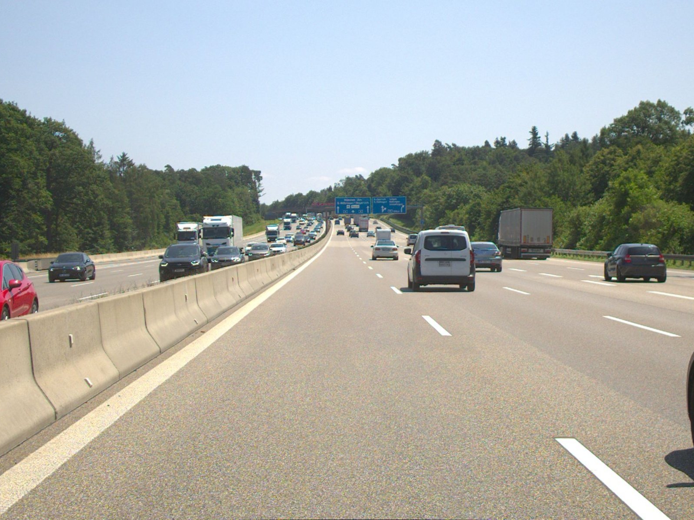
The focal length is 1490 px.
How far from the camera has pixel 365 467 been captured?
975 centimetres

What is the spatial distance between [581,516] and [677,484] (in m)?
1.31

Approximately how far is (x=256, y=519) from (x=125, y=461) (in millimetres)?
2245

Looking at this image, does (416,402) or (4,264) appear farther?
(4,264)

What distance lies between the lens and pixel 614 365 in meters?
17.9

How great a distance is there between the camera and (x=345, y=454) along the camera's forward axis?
1038 cm

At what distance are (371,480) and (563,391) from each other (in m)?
5.69

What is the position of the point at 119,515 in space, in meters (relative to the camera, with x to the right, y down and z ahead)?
(-1.21, 1.35, 7.92)

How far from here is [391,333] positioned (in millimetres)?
23333

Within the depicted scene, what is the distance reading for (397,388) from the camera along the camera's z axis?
14919 millimetres

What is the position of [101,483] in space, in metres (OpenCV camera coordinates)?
(-1.49, 1.35, 9.04)

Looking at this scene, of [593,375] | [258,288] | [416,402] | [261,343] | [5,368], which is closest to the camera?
[5,368]

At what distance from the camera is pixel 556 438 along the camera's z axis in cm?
1123

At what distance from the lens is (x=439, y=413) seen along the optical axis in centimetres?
1271

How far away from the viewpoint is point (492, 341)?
2163 centimetres

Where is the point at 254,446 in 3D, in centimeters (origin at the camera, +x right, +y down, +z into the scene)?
(-66, 133, 1066)

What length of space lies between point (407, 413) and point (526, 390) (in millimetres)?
2404

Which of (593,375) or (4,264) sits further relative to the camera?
(4,264)

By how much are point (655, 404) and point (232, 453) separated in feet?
16.1

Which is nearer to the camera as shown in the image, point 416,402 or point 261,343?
point 416,402

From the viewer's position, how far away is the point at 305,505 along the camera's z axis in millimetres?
8307

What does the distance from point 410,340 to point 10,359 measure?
11.2 m

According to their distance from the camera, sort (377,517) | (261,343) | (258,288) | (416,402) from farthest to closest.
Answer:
(258,288) → (261,343) → (416,402) → (377,517)
